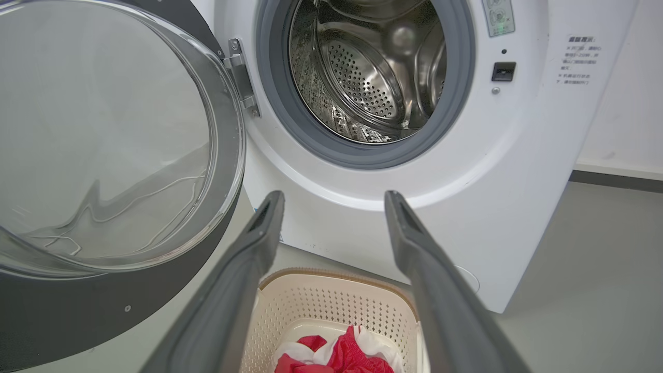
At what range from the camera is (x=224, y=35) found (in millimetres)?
442

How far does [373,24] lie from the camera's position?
2.193 ft

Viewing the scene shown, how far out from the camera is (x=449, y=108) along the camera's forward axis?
348 millimetres

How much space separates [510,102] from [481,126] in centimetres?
4.4

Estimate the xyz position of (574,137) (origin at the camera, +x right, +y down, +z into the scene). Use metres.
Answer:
(0.282, -0.055, 0.283)

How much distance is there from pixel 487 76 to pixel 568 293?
0.550 metres

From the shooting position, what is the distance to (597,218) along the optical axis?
68.7 centimetres

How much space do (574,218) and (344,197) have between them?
69.2cm

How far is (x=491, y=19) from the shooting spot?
10.84 inches

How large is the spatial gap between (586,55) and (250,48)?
455mm

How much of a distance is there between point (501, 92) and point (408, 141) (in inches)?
5.29

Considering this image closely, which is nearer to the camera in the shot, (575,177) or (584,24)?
(584,24)

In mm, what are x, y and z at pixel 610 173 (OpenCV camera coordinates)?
(875, -36, 754)

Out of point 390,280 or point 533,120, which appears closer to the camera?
point 533,120

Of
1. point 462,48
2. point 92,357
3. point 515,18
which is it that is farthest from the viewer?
point 92,357

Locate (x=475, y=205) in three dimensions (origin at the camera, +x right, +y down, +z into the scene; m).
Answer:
(0.224, 0.031, 0.389)

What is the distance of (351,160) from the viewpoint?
1.564 feet

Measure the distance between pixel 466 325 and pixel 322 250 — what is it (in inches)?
24.17

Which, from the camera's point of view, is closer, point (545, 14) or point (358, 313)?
point (545, 14)

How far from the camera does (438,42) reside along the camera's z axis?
2.026 ft

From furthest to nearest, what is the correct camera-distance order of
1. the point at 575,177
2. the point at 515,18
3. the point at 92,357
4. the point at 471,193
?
1. the point at 575,177
2. the point at 92,357
3. the point at 471,193
4. the point at 515,18

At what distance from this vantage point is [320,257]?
0.706 m

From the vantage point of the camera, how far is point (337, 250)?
2.057ft
